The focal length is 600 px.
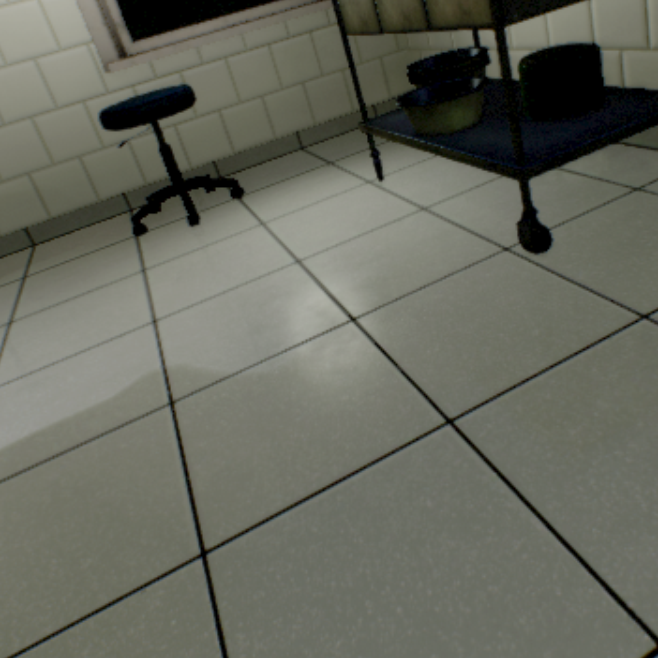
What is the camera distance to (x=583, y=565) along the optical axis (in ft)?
2.93

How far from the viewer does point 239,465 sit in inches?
50.5

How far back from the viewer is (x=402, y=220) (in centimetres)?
210

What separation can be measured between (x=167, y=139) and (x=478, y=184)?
1.78 metres

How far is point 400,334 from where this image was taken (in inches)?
59.1

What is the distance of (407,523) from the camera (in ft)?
3.42

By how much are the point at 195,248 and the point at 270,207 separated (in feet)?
1.31

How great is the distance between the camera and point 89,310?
2.20 m

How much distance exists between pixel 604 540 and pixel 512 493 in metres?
0.16

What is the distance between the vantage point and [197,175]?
128 inches

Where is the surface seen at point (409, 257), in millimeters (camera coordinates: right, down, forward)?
(254, -229, 1838)

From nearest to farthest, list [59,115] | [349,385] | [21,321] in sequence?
[349,385], [21,321], [59,115]

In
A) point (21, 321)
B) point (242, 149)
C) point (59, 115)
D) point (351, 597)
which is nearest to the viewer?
point (351, 597)

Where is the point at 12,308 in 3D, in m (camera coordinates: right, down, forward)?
(-1.23, -0.10, 2.44)

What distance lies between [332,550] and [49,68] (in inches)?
109

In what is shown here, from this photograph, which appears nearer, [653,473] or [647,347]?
[653,473]

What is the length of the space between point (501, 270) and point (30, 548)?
1239 mm

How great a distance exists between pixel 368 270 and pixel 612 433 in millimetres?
939

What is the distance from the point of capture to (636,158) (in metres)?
1.98

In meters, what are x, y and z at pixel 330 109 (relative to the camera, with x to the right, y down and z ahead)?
(0.02, -1.29, 3.36)

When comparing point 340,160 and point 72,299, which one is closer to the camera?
point 72,299

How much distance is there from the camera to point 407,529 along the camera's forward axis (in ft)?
3.39

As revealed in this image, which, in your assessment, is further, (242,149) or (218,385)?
(242,149)
